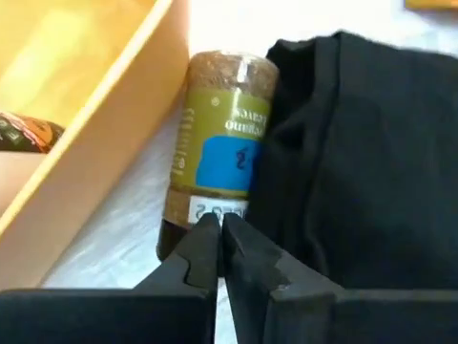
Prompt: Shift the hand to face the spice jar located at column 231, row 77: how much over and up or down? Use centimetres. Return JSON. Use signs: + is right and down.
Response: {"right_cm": 0.7, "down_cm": -4.9}

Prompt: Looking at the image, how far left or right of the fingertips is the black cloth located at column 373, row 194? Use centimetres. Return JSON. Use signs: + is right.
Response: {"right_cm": 5.8}

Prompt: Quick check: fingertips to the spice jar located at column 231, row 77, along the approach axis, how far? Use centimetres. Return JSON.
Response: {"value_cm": 5.0}

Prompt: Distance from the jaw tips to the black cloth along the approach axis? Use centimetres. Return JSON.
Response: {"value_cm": 1.1}

